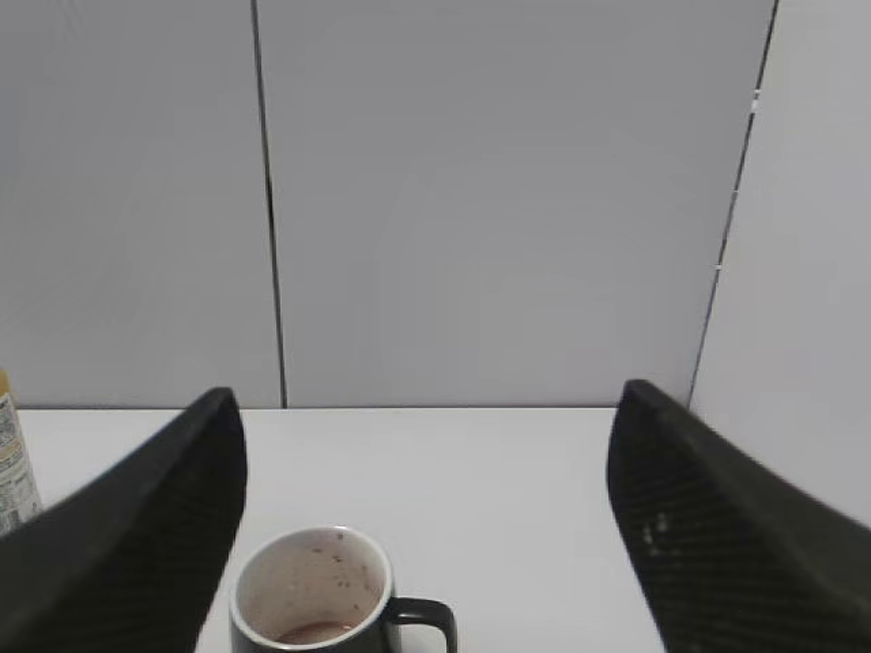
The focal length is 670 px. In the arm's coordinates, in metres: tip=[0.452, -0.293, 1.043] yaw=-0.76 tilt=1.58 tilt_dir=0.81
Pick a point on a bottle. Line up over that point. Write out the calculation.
Bottle: pixel (19, 497)
Going straight down, the gripper lands: below the picture
Offset right in the picture ≈ -0.275 m
Offset up in the picture ≈ 0.265 m
Picture right, in the arm's axes = (cos(yaw), sin(yaw)) = (cos(-0.76), sin(-0.76)) = (0.725, -0.689)
Picture up, in the arm's axes = (-sin(yaw), cos(yaw)) = (0.689, 0.725)
Move = offset right × picture right + offset up × picture up = -0.275 × (0.725, -0.689) + 0.265 × (0.689, 0.725) = (-0.017, 0.382) m
Goal = tip + move = (0.452, -0.293) + (-0.017, 0.382) = (0.435, 0.089) m
Distance to move = √((-0.017)² + 0.382²) = 0.382 m
Lined up before moving (within 0.02 m)? 0.382 ≥ 0.02, so no
